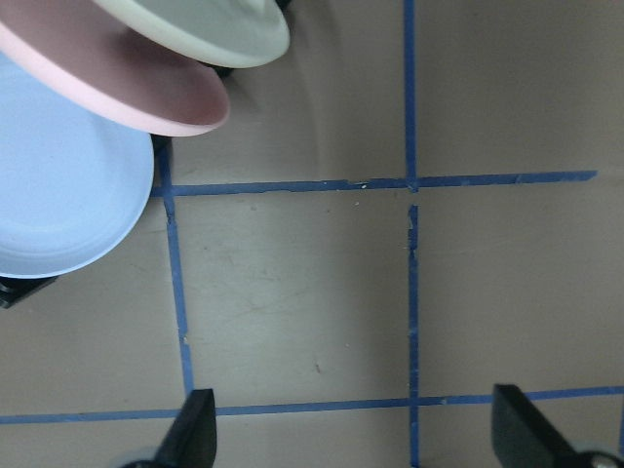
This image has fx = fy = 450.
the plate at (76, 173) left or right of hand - left
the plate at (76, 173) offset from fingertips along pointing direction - 0.262 m
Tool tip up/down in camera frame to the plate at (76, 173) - up
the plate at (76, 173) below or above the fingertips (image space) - above
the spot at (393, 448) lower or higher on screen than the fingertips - lower
